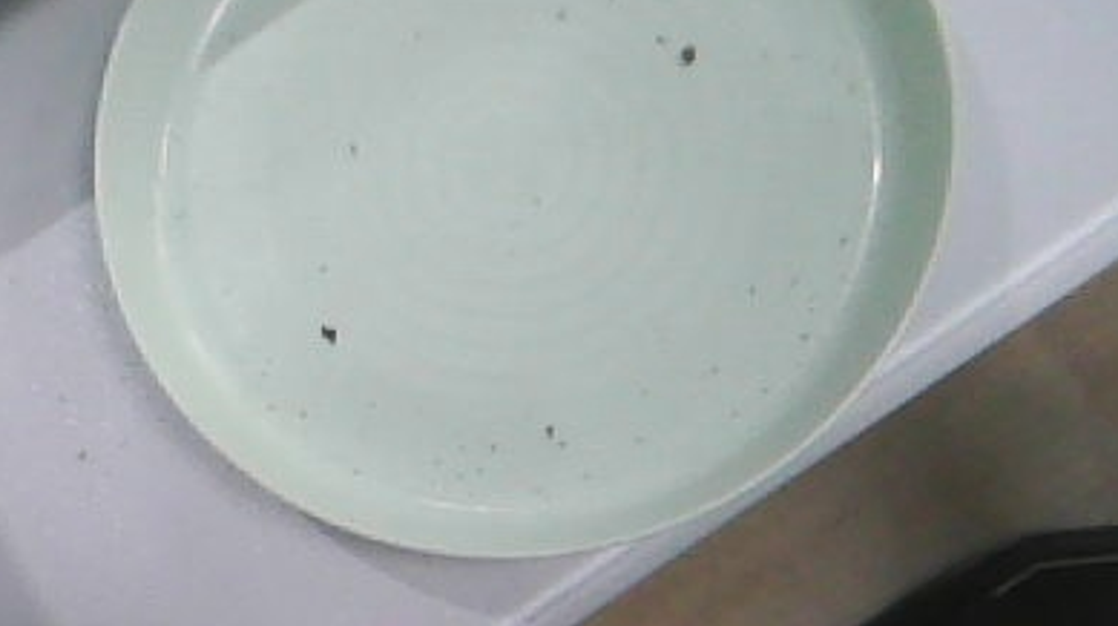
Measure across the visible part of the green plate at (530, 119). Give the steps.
Actual span ≈ 18.3 cm
Opposite edges: (99, 179), (946, 179)
Span in pixels = 946 - 99 = 847 px
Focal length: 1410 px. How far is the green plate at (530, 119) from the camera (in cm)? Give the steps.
Distance from the camera = focal length · actual span / span in pixels = 1410 · 18.3 / 847 = 30.5 cm
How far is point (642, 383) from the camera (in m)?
0.309
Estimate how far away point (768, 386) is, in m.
0.303
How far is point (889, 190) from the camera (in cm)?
30.3
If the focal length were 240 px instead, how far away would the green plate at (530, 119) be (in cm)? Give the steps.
Distance from the camera = focal length · actual span / span in pixels = 240 · 18.3 / 847 = 5.2 cm
